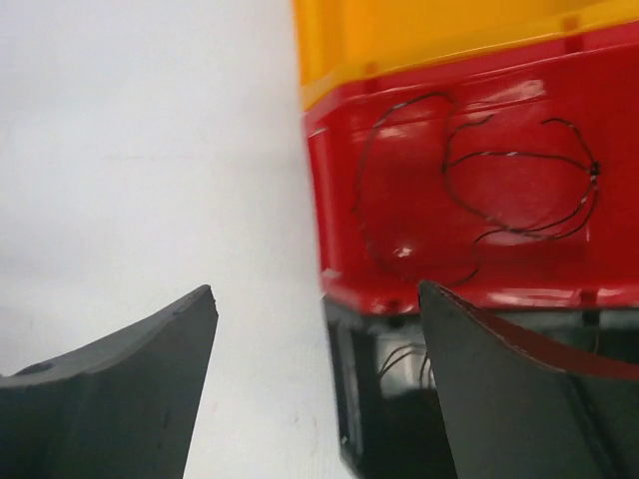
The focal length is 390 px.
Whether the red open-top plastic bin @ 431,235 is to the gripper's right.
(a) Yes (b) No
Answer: a
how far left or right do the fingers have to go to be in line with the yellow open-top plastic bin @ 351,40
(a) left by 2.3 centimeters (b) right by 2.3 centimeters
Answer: b
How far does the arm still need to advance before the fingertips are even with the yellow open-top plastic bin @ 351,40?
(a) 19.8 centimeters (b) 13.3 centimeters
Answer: a
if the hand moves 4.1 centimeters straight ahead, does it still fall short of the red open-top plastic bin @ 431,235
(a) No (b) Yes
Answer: b
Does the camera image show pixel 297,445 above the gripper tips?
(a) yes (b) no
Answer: b
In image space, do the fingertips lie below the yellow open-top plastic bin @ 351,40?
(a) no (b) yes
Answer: b
